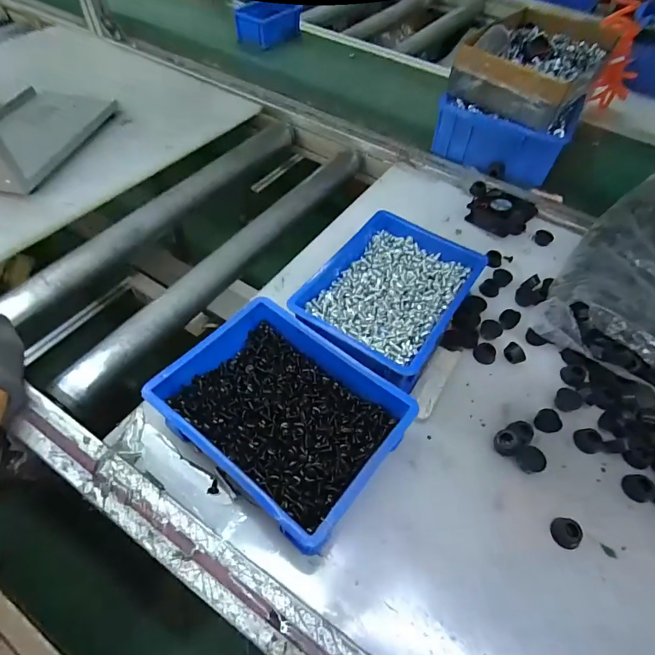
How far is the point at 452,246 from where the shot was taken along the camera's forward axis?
0.474 meters

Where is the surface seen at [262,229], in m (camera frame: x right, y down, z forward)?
(-0.093, -0.143, 0.600)

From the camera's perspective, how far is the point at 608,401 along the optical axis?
1.372 feet

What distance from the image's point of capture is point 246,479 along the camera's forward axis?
12.19 inches

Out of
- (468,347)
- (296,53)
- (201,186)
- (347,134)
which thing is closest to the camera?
(468,347)

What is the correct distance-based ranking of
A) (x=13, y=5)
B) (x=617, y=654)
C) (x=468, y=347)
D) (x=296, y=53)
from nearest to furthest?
1. (x=617, y=654)
2. (x=468, y=347)
3. (x=296, y=53)
4. (x=13, y=5)

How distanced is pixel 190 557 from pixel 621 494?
38.4cm

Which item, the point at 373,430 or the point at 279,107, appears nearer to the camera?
the point at 373,430

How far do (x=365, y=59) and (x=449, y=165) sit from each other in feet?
1.353

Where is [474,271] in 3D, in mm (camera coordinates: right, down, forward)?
(165, -62, 453)

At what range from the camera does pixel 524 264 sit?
1.747 feet

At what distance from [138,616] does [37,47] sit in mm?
1213

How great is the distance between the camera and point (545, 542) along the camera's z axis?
0.343m

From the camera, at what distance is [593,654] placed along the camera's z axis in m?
0.303

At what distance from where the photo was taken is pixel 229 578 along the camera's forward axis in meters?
0.324

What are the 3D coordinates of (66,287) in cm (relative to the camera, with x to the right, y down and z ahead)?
(-33.6, -5.1, 54.4)

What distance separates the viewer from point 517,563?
1.098 ft

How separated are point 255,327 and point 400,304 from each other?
6.35 inches

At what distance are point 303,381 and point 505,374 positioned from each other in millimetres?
221

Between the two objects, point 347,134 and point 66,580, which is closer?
point 347,134

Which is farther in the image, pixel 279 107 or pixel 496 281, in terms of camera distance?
pixel 279 107

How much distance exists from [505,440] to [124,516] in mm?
343

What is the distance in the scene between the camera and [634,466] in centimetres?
38.2
